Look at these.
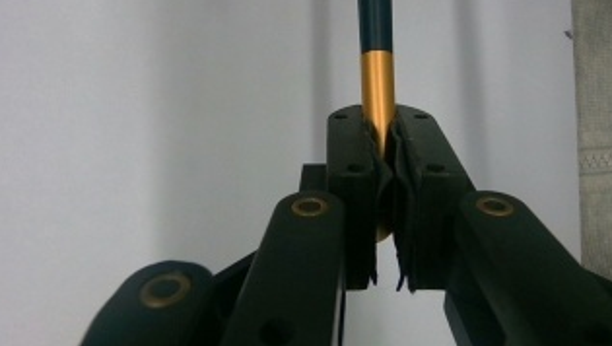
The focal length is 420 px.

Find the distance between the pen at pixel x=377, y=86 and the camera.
10 cm.
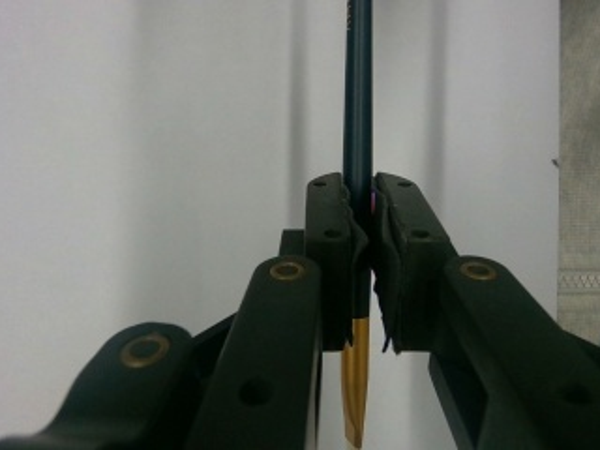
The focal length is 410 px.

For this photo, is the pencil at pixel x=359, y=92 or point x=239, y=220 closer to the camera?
The pencil at pixel x=359, y=92.
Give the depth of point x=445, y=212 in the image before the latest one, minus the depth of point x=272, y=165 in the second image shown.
-9 cm.
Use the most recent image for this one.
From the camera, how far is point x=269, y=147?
17 cm.
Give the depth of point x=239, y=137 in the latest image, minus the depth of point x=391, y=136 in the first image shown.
7 cm.
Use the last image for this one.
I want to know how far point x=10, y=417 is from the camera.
18 cm.
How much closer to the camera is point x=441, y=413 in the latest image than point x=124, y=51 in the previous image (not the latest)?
3 cm.
